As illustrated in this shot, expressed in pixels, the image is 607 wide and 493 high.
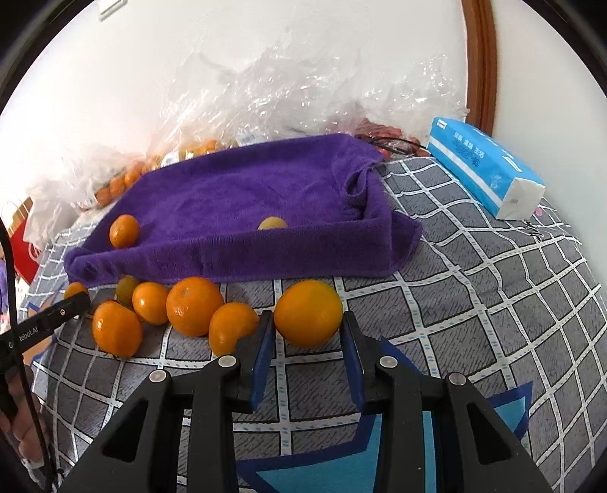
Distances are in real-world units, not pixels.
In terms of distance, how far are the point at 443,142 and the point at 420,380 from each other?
0.948 feet

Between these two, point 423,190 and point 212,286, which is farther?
point 423,190

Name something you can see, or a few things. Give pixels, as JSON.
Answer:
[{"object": "small yellow fruit", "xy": [272, 224]}]

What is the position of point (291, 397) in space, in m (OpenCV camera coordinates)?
(-0.009, 0.074, 0.109)

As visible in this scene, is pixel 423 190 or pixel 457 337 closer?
pixel 457 337

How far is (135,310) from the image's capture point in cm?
13.6

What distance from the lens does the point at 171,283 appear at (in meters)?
0.168

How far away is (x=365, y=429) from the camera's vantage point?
0.091 metres

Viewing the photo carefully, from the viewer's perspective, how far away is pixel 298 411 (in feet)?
0.339

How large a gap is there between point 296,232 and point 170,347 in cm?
11.9

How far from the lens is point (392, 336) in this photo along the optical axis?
0.415 ft

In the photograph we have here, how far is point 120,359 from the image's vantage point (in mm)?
124

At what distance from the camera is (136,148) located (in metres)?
0.397

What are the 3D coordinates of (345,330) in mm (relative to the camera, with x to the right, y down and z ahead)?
(17, 32, 100)

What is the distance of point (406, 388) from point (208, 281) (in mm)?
129

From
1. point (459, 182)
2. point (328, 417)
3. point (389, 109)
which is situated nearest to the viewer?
point (328, 417)

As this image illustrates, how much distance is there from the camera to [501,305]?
12.1 cm

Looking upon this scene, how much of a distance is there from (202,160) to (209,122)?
0.338ft
